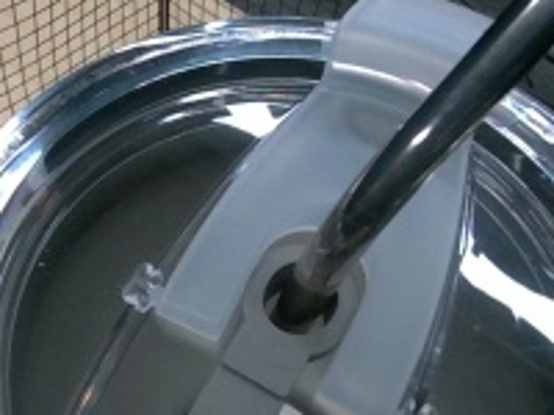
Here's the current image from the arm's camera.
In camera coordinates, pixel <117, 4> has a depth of 55.3 centimetres.
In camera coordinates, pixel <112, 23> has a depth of 53.5 centimetres.
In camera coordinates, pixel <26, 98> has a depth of 46.9 centimetres.
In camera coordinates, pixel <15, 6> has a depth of 53.1 centimetres.
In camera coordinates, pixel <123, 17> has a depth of 54.1 centimetres.
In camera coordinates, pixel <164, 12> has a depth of 45.0 centimetres.
